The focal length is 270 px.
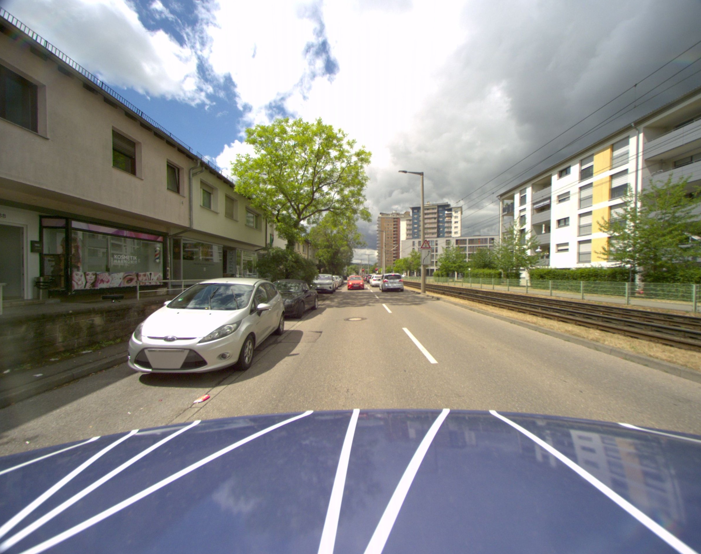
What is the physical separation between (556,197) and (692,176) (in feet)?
41.1

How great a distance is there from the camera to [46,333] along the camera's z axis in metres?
4.18

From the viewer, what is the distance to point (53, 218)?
7.32m

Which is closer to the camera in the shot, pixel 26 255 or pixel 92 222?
pixel 26 255

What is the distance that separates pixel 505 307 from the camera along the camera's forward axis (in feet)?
40.5

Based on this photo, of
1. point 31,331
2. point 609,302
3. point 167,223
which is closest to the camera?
point 31,331

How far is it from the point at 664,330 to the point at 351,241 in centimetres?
4084

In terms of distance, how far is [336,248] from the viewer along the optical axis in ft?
150

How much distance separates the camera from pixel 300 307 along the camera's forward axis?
9460mm

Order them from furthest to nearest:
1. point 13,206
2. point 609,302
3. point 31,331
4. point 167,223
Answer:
point 609,302, point 167,223, point 13,206, point 31,331

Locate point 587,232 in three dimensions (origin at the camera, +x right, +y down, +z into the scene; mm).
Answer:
(23518, -4407, 25726)

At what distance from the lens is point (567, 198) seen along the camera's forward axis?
92.8 feet

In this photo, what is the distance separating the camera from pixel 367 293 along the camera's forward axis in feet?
70.9

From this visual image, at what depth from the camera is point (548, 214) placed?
30911mm

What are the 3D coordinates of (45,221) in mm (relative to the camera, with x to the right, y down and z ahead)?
(-8509, -1537, 7645)

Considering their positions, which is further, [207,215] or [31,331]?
[207,215]

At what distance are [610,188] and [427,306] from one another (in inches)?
949

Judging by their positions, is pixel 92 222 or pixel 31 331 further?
pixel 92 222

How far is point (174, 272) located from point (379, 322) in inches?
387

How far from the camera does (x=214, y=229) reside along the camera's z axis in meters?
14.2

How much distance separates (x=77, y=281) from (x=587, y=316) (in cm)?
1691

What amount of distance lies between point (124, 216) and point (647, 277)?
27.3 m

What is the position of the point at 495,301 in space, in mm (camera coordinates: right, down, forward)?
(8844, 1524, 15912)
